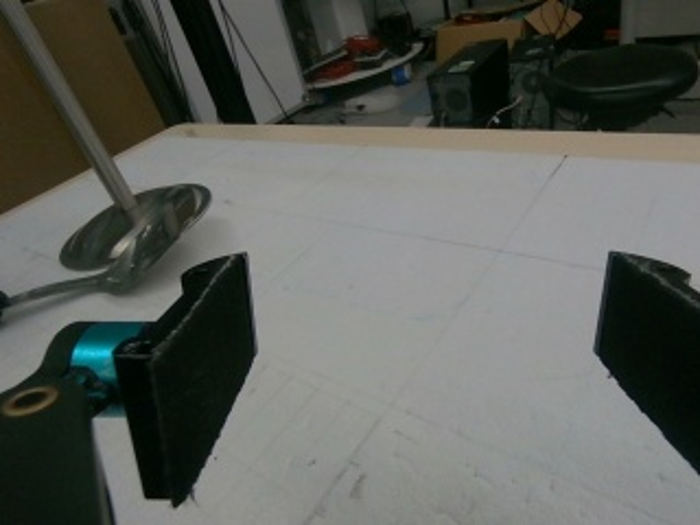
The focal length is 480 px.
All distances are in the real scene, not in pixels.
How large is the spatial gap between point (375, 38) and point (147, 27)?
1.533m

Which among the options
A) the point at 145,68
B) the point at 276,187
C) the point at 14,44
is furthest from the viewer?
the point at 145,68

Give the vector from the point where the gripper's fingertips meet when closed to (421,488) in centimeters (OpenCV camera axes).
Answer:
(1.3, 8.2, 7.3)

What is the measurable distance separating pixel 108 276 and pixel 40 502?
0.375m

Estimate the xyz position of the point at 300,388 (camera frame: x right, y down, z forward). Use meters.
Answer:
(-0.025, 0.064, 0.244)

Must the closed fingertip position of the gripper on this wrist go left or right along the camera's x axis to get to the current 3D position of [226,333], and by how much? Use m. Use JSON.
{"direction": "left", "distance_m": 0.037}

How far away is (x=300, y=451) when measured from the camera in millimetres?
214

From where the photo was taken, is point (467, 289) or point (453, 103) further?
point (453, 103)

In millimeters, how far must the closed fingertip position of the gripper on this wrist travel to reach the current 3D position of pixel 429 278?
177

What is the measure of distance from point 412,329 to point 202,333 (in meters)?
0.188

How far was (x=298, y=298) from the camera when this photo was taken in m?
0.305

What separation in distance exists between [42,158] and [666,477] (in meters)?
2.054

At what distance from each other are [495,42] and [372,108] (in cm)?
101.6

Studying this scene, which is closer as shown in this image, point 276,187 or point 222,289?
point 222,289

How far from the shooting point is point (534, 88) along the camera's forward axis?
162.1 cm

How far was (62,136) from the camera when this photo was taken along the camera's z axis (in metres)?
1.798

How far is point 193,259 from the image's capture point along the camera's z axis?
38.7 cm

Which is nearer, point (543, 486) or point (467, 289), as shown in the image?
point (543, 486)

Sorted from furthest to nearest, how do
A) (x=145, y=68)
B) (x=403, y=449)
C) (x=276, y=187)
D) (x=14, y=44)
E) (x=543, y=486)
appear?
(x=145, y=68) → (x=14, y=44) → (x=276, y=187) → (x=403, y=449) → (x=543, y=486)

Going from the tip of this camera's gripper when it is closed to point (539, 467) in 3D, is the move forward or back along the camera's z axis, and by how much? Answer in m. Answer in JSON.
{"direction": "forward", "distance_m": 0.066}

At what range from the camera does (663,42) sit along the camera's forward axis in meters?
1.644

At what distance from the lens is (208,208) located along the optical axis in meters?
0.459

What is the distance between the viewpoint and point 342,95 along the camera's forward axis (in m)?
3.079

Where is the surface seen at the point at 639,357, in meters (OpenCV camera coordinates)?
(0.054, 0.018, 0.085)

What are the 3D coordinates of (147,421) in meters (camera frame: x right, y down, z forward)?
(-0.027, 0.021, 0.065)

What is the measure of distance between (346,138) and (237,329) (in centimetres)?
44.9

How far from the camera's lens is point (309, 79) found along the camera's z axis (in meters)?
2.952
